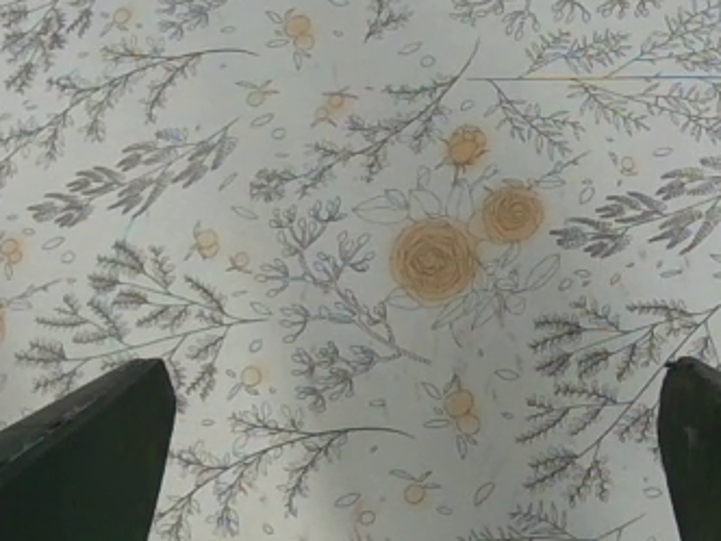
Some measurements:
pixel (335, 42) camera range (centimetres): 46.2
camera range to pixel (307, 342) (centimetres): 42.5
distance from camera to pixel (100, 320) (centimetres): 44.8
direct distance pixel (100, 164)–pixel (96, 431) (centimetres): 37.0
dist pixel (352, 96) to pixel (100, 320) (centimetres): 15.9
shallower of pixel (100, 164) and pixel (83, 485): pixel (83, 485)
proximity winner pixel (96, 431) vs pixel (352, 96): pixel (96, 431)
